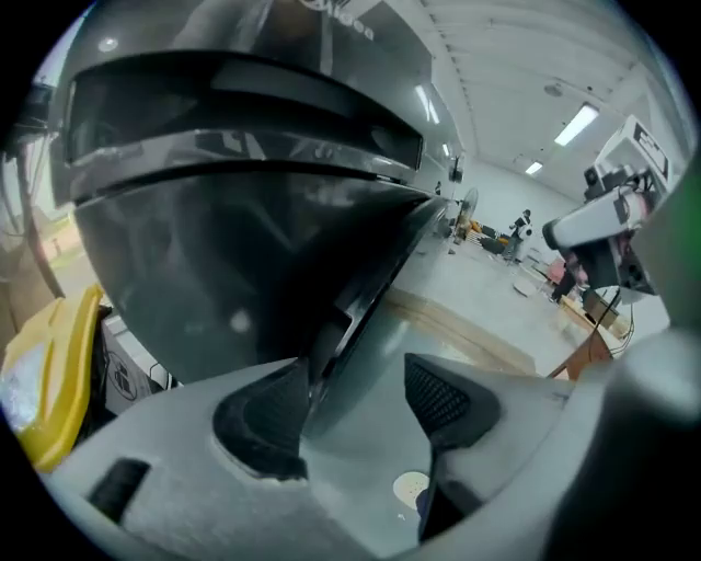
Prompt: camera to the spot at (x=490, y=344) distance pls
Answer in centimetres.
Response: 106.3 centimetres

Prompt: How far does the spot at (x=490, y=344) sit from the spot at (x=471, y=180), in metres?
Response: 5.225 metres

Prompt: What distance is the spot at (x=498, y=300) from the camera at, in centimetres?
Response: 189.5 centimetres

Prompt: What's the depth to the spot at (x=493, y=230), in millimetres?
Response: 4057 millimetres

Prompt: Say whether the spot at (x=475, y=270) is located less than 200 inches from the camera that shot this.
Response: Yes

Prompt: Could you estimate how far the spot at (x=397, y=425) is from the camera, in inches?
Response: 19.2 inches

